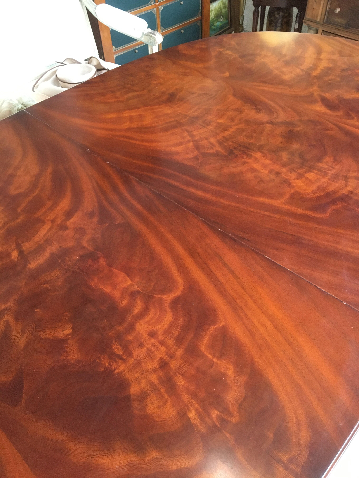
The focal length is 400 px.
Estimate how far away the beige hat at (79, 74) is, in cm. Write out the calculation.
Endpoints: (36, 100), (118, 64)
Real span ≈ 40.7 cm
Apparent span = √((118 − 36)² + (100 − 64)²) = 90 px
Depth = focal length × real span ÷ apparent span = 400 × 40.7 ÷ 90 = 180.9 cm
